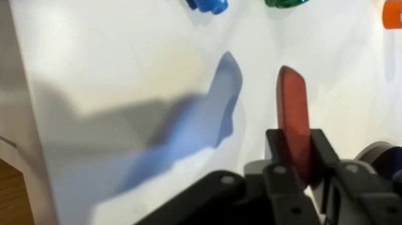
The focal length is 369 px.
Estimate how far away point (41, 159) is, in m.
0.14
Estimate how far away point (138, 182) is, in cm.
17.1
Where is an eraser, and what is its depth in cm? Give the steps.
Pixel: (292, 107)
Endpoints: (278, 126), (308, 123)
Span in the image = √((308 - 278)² + (126 - 123)²) = 30 px
Real span ≈ 1.3 cm
Distance = focal length · real span / span in the image = 369 · 1.3 / 30 = 16.0 cm
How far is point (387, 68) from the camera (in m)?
0.37
